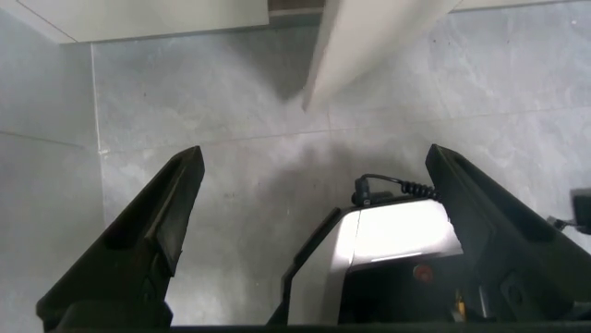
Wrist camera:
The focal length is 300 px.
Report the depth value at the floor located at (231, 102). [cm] The floor located at (231, 102) sits about 70.9 centimetres away.
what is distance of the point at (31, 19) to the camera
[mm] 519 millimetres or so.
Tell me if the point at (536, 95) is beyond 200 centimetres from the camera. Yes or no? no
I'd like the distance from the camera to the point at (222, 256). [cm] The depth is 71.2 centimetres.
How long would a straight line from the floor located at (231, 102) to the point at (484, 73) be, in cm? Close to 62.5 centimetres.
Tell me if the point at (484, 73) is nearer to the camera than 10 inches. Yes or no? no
